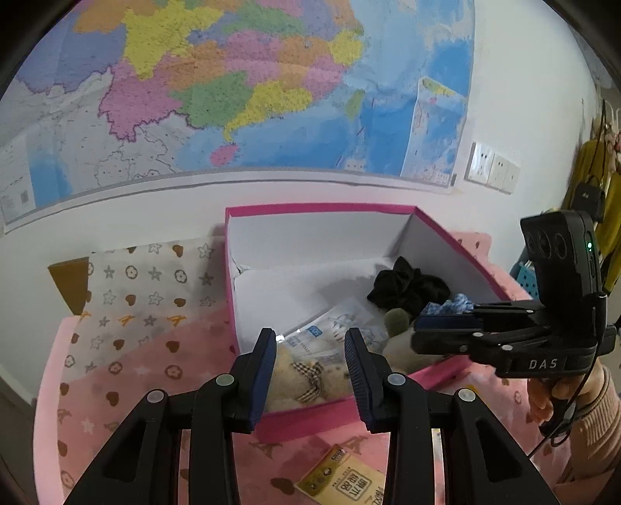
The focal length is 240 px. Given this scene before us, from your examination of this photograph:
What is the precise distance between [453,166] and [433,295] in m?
0.250

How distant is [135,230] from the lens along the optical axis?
25.4 centimetres

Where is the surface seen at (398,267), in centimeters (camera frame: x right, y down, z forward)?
(11.6, -0.6, 30.6)

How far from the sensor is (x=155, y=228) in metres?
0.264

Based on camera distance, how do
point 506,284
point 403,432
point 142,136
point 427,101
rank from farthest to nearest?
point 506,284 > point 427,101 > point 142,136 > point 403,432

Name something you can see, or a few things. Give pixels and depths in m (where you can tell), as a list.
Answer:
- bear (307,379)
- box (318,210): 0.286 m

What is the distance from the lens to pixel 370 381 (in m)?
0.077

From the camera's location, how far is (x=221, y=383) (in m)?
0.073

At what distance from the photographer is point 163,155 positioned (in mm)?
216

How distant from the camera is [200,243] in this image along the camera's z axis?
28.3 cm

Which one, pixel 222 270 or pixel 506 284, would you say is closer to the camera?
pixel 222 270

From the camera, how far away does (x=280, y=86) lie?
0.210 metres

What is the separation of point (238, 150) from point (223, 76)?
0.313ft

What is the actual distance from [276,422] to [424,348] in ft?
0.317

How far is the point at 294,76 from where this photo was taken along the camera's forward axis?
0.206 meters

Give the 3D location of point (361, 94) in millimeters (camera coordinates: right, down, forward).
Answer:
(64, -222, 238)

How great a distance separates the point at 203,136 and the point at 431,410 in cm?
30.1

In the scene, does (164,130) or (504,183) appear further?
(504,183)
